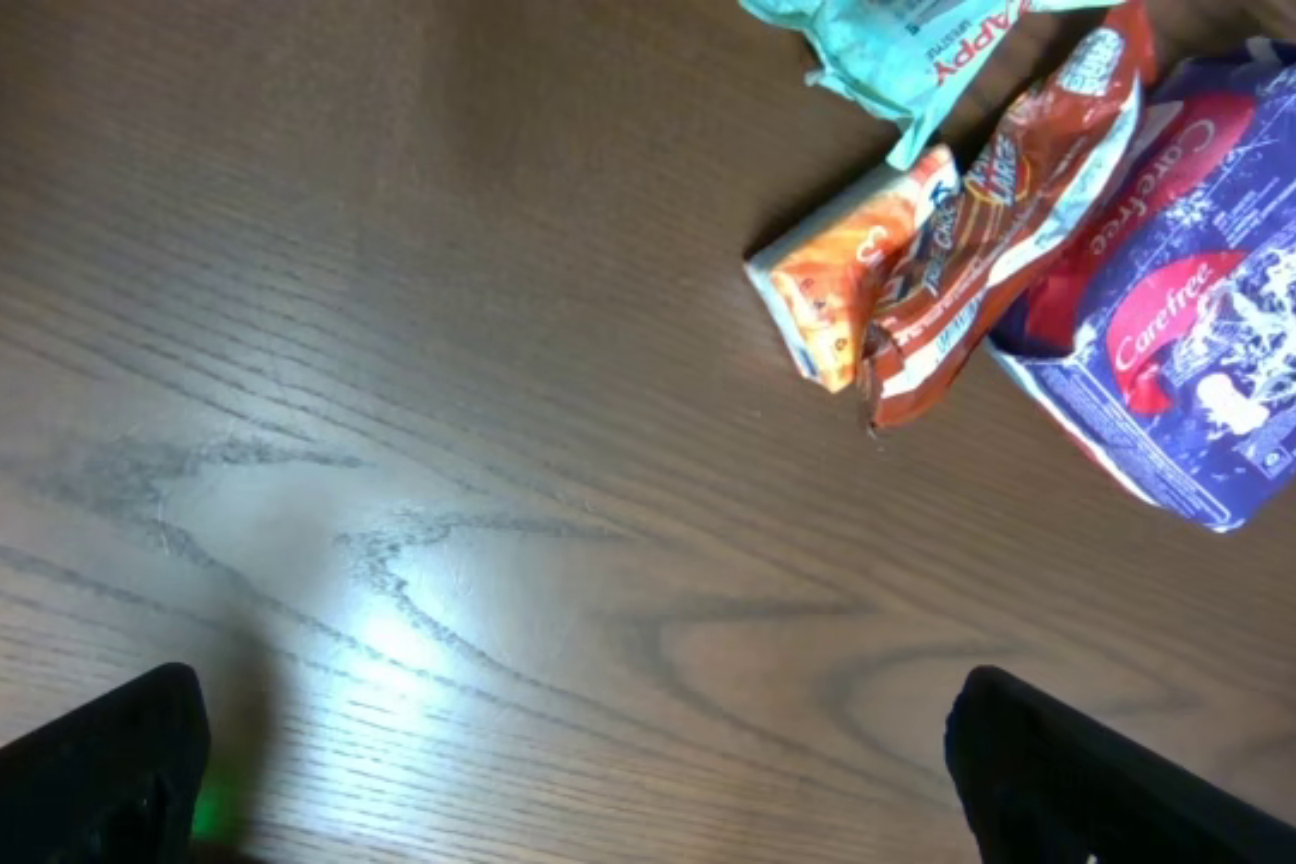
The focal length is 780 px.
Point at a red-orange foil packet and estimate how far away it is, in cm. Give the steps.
Location: (997, 229)
Opposite edges: (964, 182), (1059, 251)
Apparent size = sqrt((1059 - 964)**2 + (251 - 182)**2) = 117 px
Real size ~ 3.8 cm
Distance from the camera = focal length * real size / apparent size = 780 * 3.8 / 117 = 25.3 cm
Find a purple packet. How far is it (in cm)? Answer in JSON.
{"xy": [1170, 337], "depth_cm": 25.0}
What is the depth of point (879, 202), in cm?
25.0
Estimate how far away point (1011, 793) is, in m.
0.08
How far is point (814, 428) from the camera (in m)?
0.30
